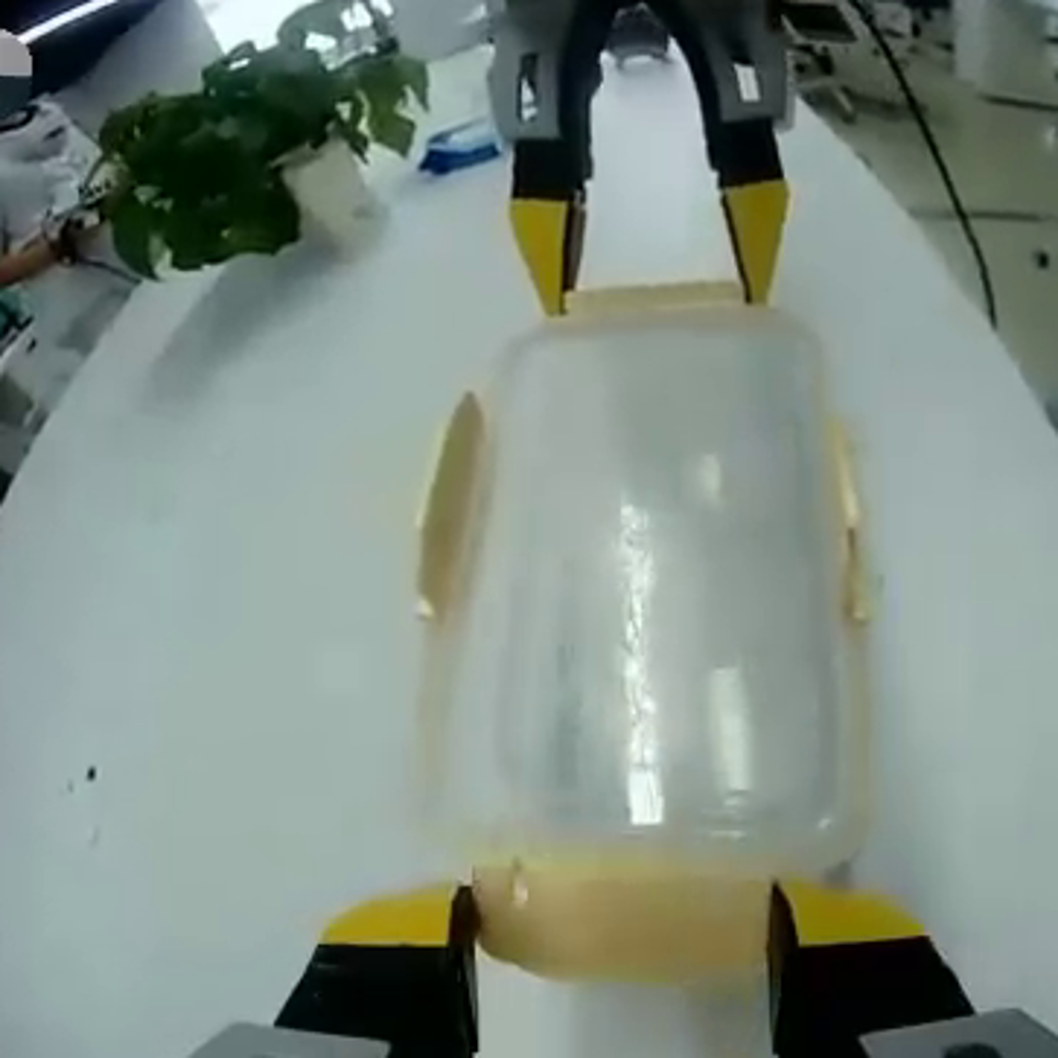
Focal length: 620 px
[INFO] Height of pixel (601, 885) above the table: 10.0cm
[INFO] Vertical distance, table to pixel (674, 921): 9.7cm
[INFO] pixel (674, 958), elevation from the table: 9.4cm
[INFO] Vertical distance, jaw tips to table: 9.6cm
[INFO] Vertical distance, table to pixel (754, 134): 14.9cm
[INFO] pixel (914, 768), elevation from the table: 0.0cm
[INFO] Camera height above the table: 22.6cm
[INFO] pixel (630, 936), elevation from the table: 9.7cm
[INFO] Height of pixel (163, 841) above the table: 0.0cm
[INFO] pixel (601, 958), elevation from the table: 9.5cm
